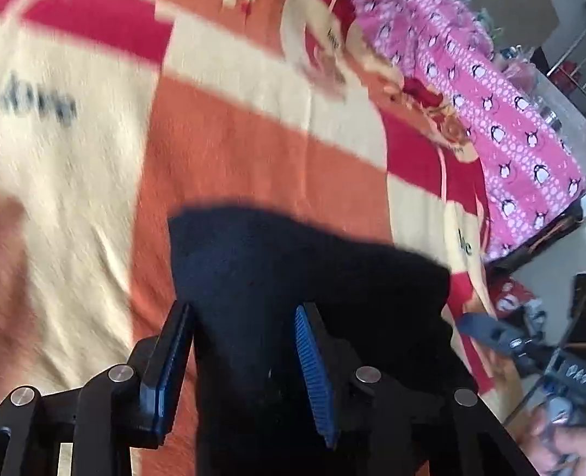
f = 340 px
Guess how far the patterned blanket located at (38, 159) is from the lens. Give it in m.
About 0.143 m.
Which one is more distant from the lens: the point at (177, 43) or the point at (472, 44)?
The point at (472, 44) is farther.
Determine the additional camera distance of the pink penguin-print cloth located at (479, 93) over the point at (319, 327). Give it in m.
The pink penguin-print cloth located at (479, 93) sits 0.791 m further back.
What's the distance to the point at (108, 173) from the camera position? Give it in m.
I'd estimate 0.169 m.
